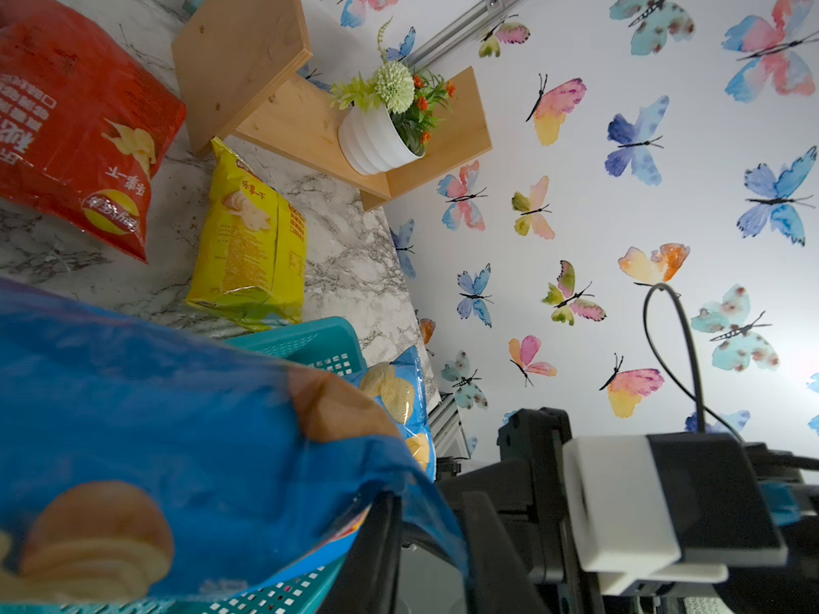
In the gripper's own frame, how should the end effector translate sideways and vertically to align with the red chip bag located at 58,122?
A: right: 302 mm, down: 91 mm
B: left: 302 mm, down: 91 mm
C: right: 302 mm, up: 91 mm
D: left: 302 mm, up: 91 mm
D
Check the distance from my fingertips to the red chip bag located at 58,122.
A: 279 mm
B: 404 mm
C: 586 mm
B
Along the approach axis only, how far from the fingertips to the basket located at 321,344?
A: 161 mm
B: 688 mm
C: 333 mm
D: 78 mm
C
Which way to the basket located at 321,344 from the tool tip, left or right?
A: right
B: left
B
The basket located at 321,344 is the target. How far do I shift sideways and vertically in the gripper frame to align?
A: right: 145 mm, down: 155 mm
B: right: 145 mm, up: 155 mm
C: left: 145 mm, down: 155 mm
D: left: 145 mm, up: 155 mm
C
